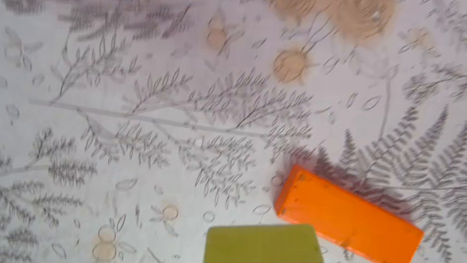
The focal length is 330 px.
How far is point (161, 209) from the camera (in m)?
0.189
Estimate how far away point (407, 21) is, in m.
0.197
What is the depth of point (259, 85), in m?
0.189
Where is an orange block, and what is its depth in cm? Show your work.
Location: (344, 218)
Edges: (283, 188), (413, 253)
Size in pixels = √((413 - 283)² + (253 - 188)²) = 145 px
Physical size ≈ 8.9 cm
Depth = focal length · physical size / size in pixels = 330 · 8.9 / 145 = 20.3 cm
